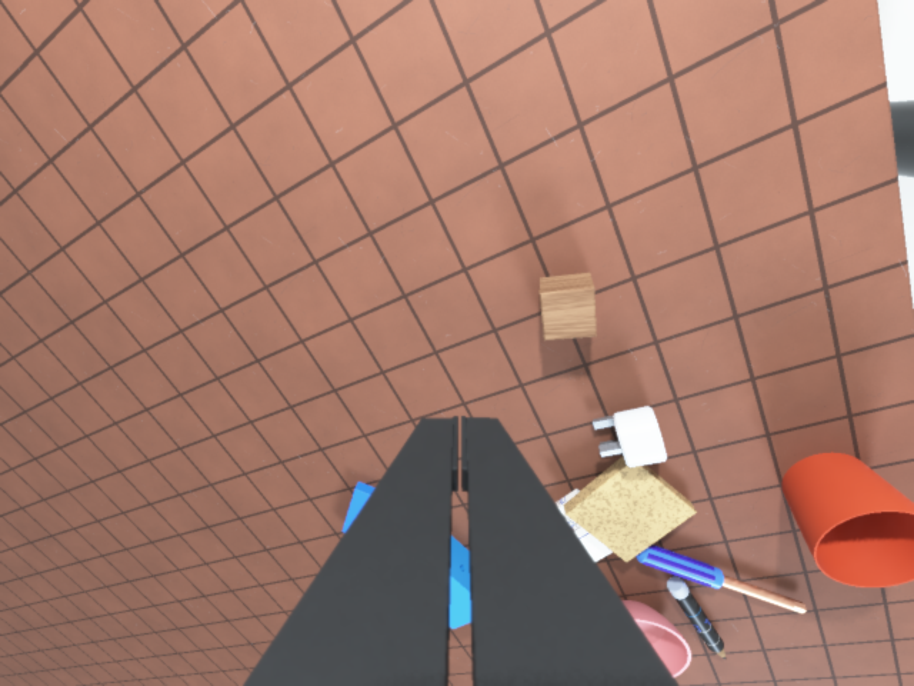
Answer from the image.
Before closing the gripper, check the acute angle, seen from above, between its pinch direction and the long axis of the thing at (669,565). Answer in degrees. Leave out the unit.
16

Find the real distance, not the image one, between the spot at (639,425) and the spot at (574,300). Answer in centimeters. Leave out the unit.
10

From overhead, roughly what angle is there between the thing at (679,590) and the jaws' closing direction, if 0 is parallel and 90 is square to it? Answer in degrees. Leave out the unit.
56

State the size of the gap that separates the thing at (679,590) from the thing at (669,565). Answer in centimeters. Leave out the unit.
1

